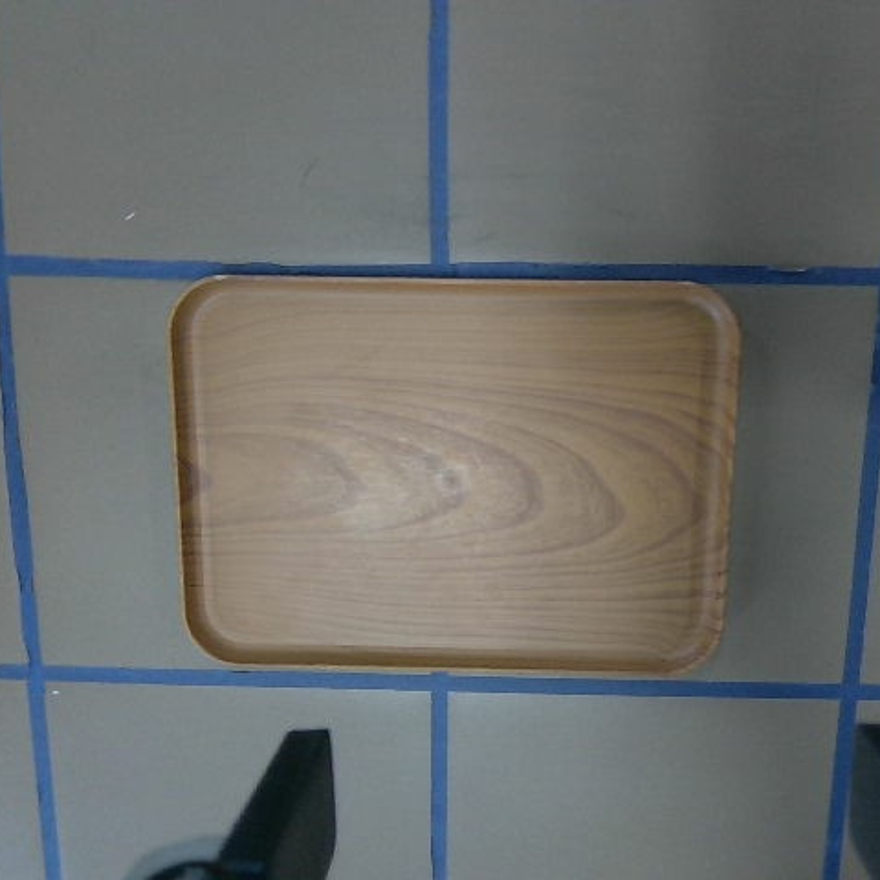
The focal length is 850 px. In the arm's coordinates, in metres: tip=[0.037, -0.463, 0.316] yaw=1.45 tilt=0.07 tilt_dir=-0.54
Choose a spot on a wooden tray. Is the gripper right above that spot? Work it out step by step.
Wooden tray: pixel (439, 475)
Spot straight below the gripper: (558, 449)
Offset right in the image ≈ -0.069 m
Offset up in the image ≈ -0.015 m
Image right, in the arm's axes = (cos(yaw), sin(yaw)) = (cos(1.45), sin(1.45)) = (0.121, 0.993)
Image up, in the arm's axes = (-sin(yaw), cos(yaw)) = (-0.993, 0.121)
Move = offset right × image right + offset up × image up = -0.069 × (0.121, 0.993) + (-0.015) × (-0.993, 0.121) = (0.007, -0.070) m
Target = tip + move = (0.037, -0.463) + (0.007, -0.070) = (0.044, -0.533) m
Length of the move = √(0.007² + (-0.070)²) = 0.070 m
Lined up (within 0.02 m)? 0.070 ≥ 0.02, so no
